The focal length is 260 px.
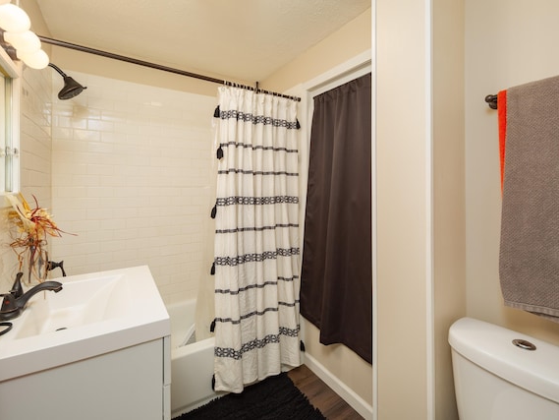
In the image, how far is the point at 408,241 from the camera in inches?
36.3

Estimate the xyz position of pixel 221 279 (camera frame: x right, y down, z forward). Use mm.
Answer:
(-364, 446, 1653)

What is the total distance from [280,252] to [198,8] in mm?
1615

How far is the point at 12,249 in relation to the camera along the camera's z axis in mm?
1136

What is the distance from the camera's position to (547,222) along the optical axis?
697 millimetres

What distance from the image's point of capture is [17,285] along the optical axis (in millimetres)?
1022

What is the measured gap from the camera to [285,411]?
1.53m

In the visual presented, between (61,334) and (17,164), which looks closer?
(61,334)

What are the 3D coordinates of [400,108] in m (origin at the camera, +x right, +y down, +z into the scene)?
(0.46, -0.38, 0.94)

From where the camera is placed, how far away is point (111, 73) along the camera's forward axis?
2066mm

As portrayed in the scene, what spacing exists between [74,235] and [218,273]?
118cm

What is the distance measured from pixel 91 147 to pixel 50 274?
37.4 inches

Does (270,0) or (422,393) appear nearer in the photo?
(422,393)

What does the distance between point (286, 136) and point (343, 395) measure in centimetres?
182

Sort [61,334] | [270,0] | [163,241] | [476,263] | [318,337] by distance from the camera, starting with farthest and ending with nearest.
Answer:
[163,241] > [318,337] > [270,0] > [476,263] > [61,334]

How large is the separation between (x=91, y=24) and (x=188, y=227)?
1.57 m

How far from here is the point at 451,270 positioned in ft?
3.07

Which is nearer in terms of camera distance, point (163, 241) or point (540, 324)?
point (540, 324)

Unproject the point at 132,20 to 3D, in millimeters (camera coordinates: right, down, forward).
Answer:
(-919, -1190, 1657)

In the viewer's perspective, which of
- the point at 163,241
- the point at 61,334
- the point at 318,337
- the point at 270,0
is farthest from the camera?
the point at 163,241

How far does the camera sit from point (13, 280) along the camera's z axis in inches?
46.0

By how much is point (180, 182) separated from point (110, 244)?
726 mm

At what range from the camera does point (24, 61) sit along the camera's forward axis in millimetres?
1093
